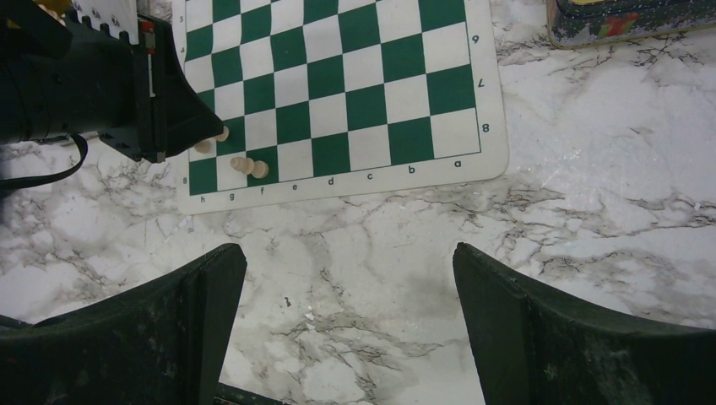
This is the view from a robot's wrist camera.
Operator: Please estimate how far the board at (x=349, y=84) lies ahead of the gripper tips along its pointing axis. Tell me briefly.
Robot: The board at (x=349, y=84): 21.6 centimetres.
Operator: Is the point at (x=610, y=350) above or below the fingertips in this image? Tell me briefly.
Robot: The point at (x=610, y=350) appears below the fingertips in the image.
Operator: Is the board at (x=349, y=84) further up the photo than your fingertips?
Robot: Yes.
